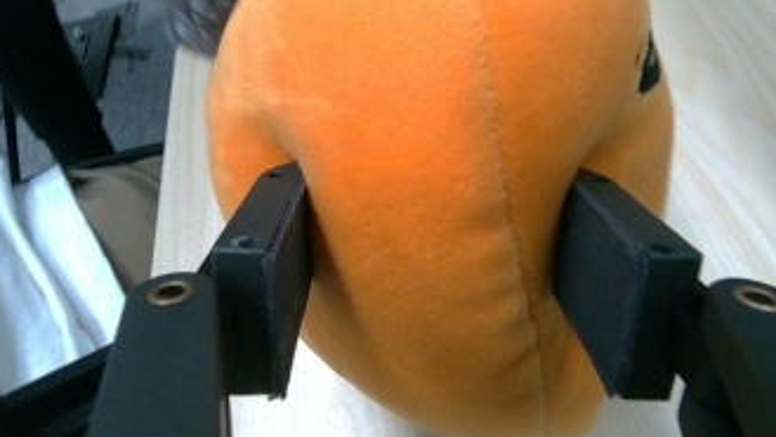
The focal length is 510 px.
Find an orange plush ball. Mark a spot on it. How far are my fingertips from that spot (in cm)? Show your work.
Where the fingertips would meet: pixel (420, 192), depth ≈ 11.2 cm
Orange plush ball: pixel (432, 46), depth ≈ 7.7 cm
Forward = object depth − fingertip depth = 7.7 − 11.2 = -3.5 cm
Right of the fingertips ≈ -0.1 cm
Down from the fingertips ≈ -2.4 cm
Distance = √(forward² + right² + down²) = √((-3.5)² + (-0.1)² + (-2.4)²) = 4.2 cm
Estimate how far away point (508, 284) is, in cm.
8.6
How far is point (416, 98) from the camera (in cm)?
7.9
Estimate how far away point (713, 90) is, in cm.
22.2
